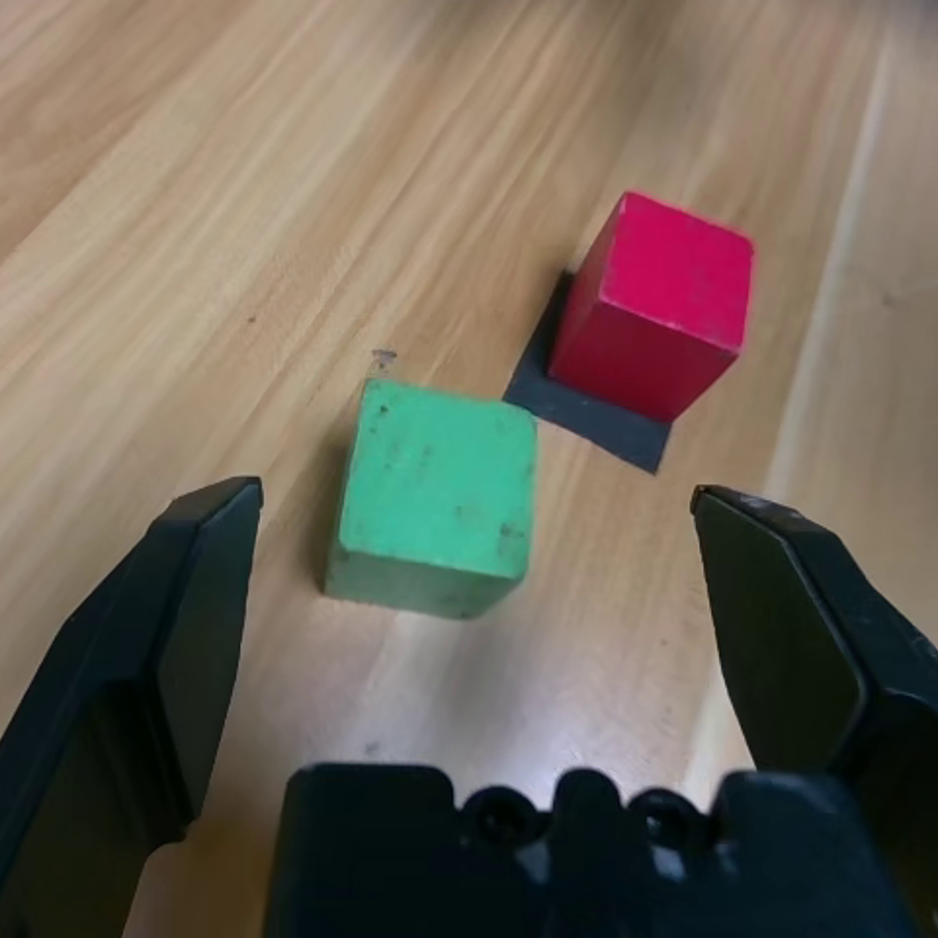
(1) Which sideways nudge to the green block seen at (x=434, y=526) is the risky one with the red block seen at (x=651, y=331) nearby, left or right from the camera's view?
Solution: right
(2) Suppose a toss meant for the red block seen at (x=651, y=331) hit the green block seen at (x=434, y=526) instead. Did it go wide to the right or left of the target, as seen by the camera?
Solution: left
